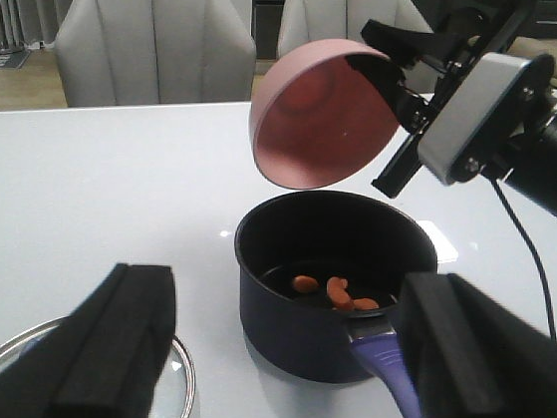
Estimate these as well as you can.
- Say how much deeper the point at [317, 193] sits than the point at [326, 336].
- 11.6 centimeters.
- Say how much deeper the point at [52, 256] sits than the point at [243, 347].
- 9.1 centimeters.
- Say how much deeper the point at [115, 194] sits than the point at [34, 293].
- 15.3 centimeters.
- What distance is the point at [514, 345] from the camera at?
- 7.8 centimeters.
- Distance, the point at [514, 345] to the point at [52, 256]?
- 51.8 centimeters.
